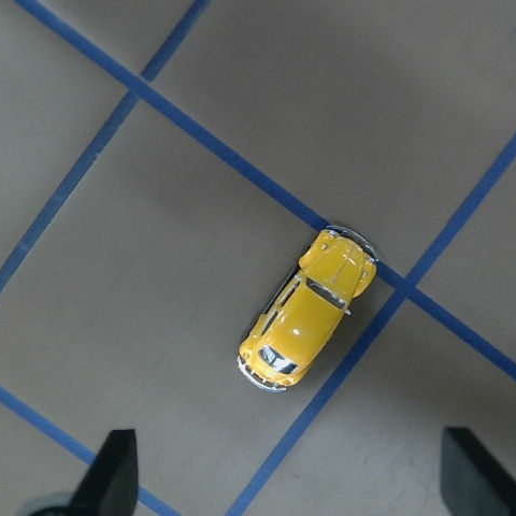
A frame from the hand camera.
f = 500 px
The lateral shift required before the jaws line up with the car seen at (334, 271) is 4.2 cm right.
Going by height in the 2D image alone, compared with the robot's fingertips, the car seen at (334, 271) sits higher.
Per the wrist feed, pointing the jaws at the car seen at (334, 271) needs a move up.
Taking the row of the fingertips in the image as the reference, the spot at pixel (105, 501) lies below it.
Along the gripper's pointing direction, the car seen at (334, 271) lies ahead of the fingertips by 17.6 cm.
